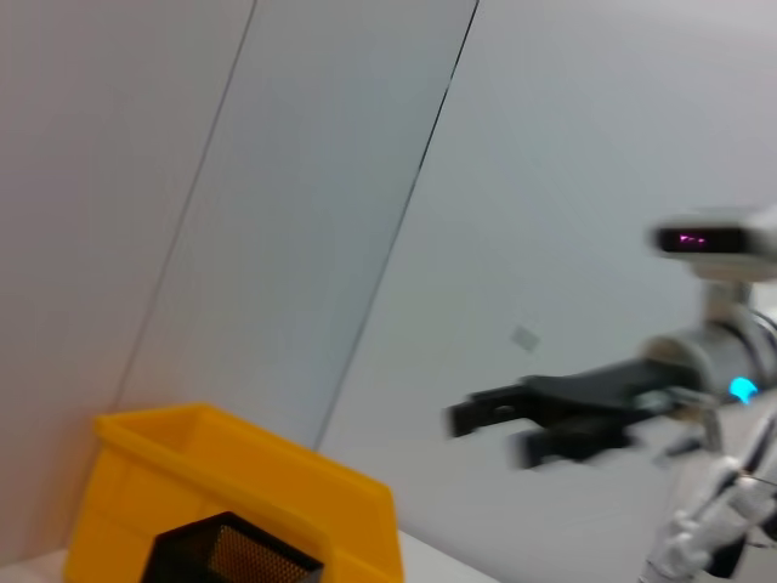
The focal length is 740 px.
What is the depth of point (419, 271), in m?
0.897
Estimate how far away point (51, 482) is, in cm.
52.2
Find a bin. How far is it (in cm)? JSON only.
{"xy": [176, 467], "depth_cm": 48.7}
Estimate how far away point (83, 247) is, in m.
0.472
